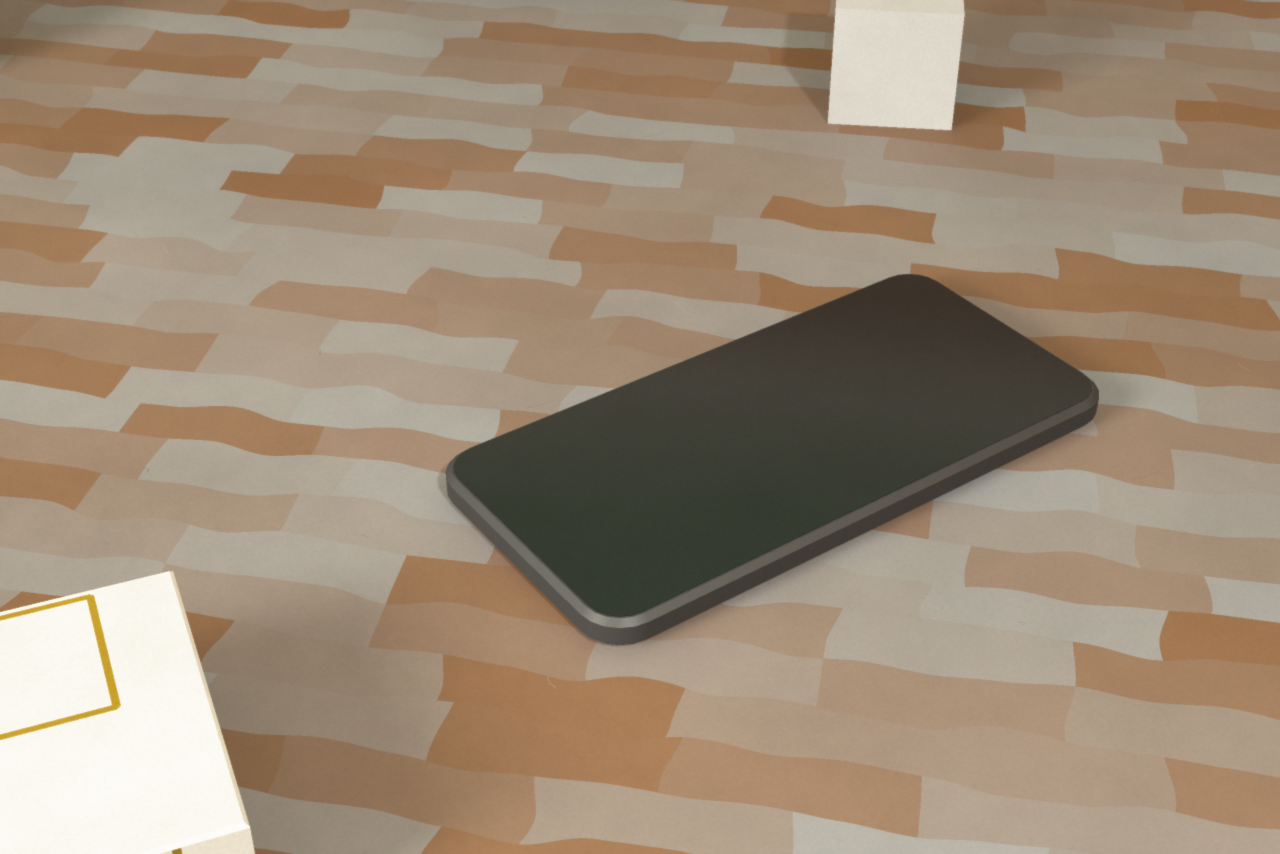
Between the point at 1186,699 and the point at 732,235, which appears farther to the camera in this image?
the point at 732,235

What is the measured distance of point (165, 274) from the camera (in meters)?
0.531

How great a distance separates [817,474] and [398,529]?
0.332 ft

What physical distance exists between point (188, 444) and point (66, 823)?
0.505 ft

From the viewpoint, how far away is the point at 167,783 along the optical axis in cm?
33.5

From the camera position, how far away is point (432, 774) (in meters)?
0.375

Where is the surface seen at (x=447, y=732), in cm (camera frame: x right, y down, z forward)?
(-4.0, 6.4, 38.5)

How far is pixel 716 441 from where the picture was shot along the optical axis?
0.453 m

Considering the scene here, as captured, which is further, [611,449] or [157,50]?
[157,50]

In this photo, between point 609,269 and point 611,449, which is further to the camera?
point 609,269

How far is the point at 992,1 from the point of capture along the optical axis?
0.688m

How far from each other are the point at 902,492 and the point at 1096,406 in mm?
67

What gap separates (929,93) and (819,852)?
0.311 metres

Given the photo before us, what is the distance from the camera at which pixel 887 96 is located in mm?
600

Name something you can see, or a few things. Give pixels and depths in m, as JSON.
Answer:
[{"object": "phone", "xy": [763, 453], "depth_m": 0.449}]

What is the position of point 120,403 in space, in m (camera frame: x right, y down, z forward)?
(-0.135, -0.006, 0.480)

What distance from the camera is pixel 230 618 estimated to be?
413 mm

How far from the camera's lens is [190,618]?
0.413 m
